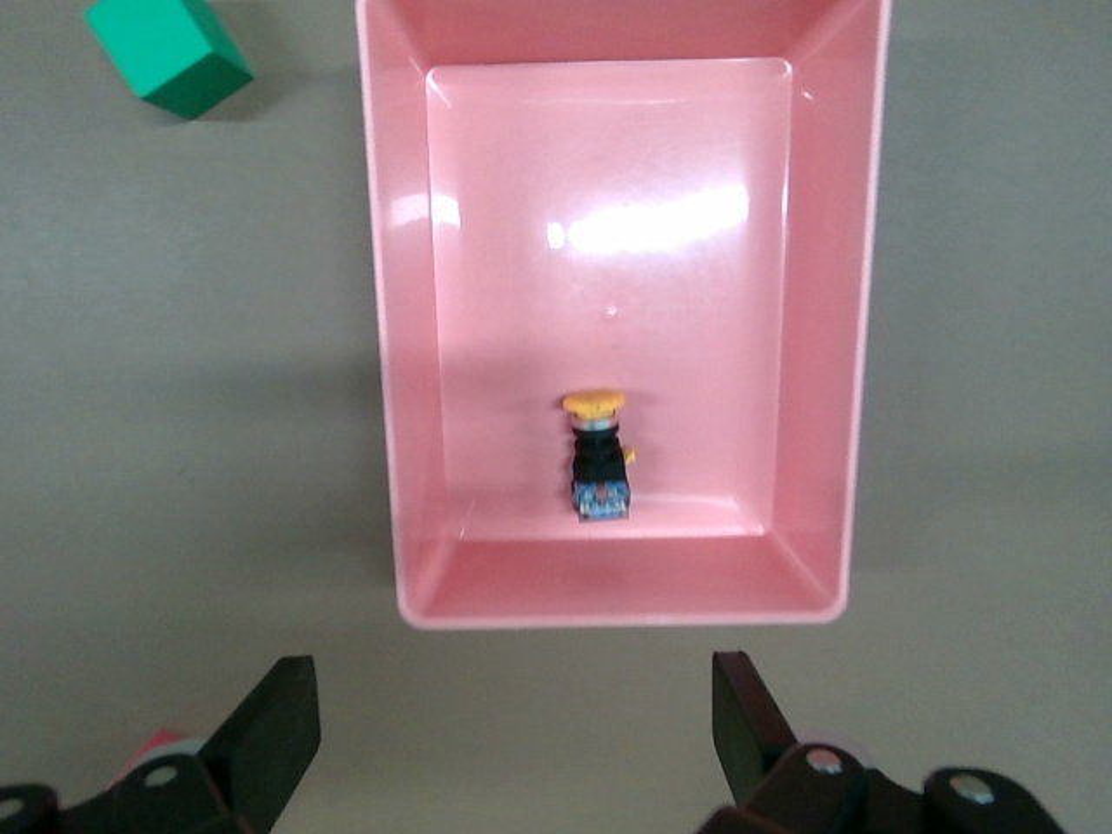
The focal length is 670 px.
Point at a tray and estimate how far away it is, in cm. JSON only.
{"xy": [397, 348], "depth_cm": 35.1}
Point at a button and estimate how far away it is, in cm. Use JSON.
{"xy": [596, 456], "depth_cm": 41.5}
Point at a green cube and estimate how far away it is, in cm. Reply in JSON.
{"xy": [169, 52], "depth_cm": 34.8}
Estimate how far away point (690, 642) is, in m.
0.472
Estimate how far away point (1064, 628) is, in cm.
46.7
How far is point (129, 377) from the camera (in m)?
0.435
